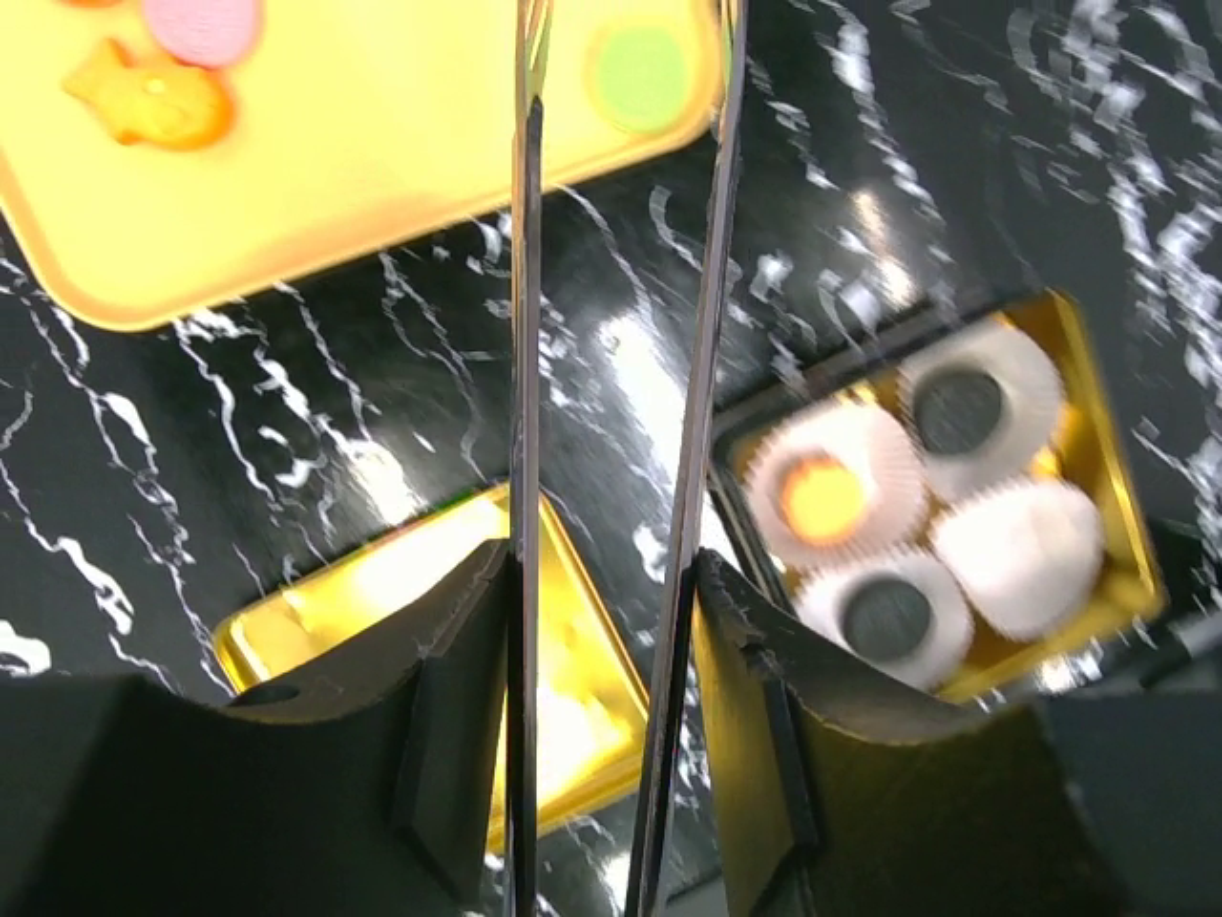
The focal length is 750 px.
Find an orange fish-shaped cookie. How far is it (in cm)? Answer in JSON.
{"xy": [163, 104], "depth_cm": 29.6}
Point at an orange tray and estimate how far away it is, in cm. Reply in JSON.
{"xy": [371, 134], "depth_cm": 32.2}
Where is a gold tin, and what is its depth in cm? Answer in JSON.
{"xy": [1083, 457], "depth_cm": 36.4}
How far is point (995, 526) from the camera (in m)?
0.367
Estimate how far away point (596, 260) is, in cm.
34.6
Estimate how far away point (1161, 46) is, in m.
0.355
